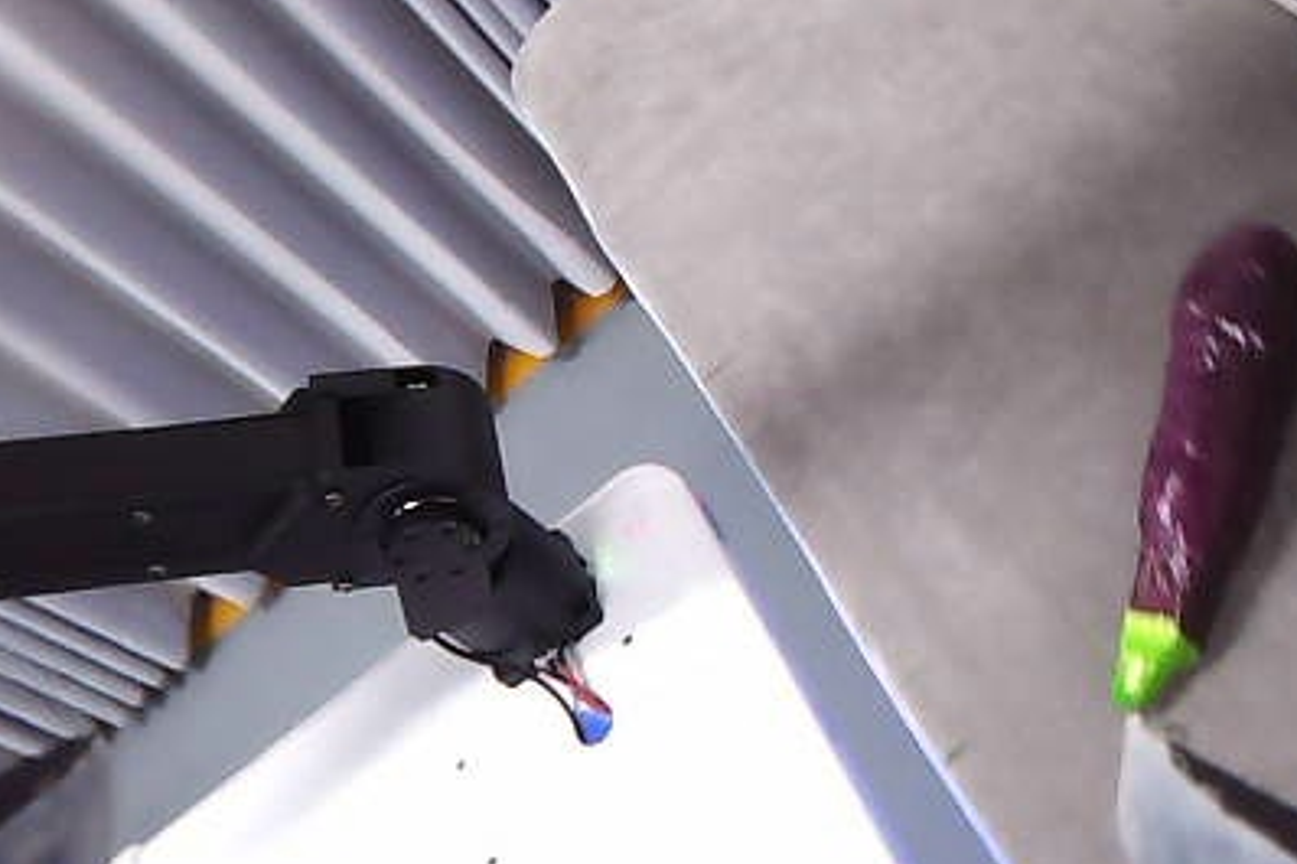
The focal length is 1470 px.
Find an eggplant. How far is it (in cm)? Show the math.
Location: (1246, 298)
Opposite edges: (1179, 678), (1261, 226)
Apparent size = √((1261 - 1179)² + (678 - 226)²) = 459 px
Physical size ≈ 15.7 cm
Distance = focal length · physical size / apparent size = 1470 · 15.7 / 459 = 50.3 cm
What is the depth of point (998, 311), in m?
0.582
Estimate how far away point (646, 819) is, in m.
0.558
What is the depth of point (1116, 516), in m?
0.512
